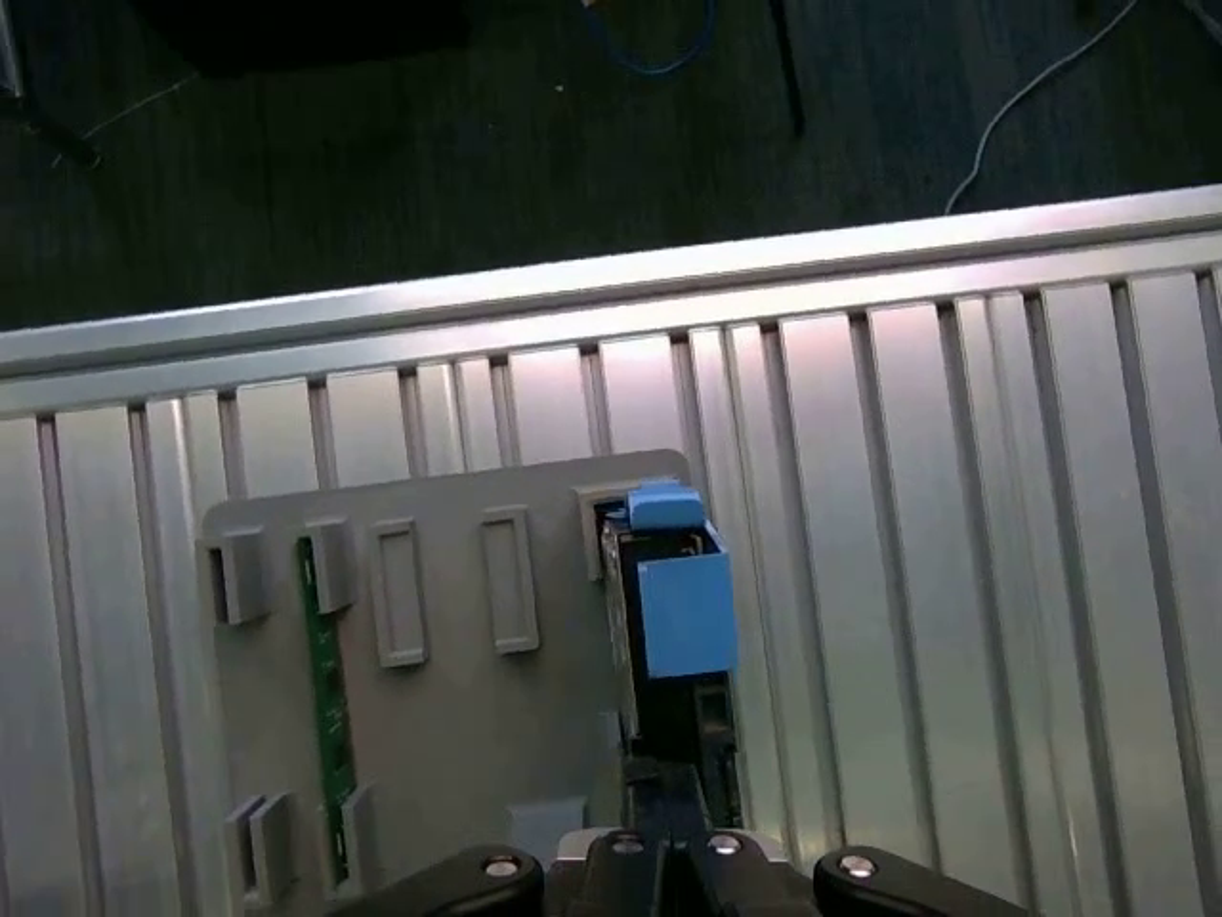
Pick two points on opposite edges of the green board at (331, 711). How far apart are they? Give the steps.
Actual size ~ 12.7 cm
Edges: (314, 553), (349, 878)
Apparent size = sqrt((349 - 314)**2 + (878 - 553)**2) = 327 px
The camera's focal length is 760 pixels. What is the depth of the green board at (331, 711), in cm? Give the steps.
Distance from the camera = focal length * actual size / apparent size = 760 * 12.7 / 327 = 29.5 cm
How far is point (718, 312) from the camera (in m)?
0.33
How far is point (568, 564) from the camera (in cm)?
31.6
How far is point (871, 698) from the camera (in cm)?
32.5
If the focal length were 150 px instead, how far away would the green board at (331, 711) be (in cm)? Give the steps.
Distance from the camera = focal length * actual size / apparent size = 150 * 12.7 / 327 = 5.8 cm
